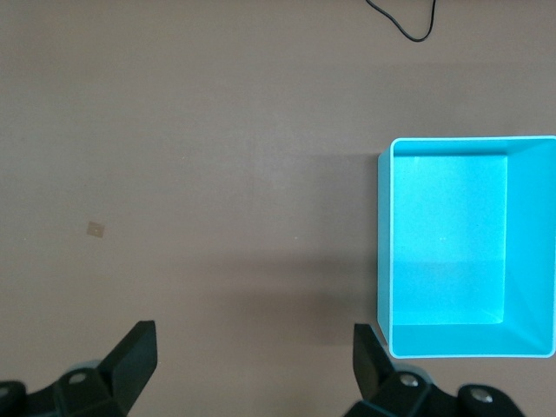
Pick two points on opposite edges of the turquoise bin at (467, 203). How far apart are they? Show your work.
Physical size ≈ 32.3 cm
Edge pixels: (466, 138), (466, 356)
Size in the image = 356 - 138 = 218 px
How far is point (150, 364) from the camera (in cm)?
14.2
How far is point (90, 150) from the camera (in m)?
0.59
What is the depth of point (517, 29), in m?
0.56
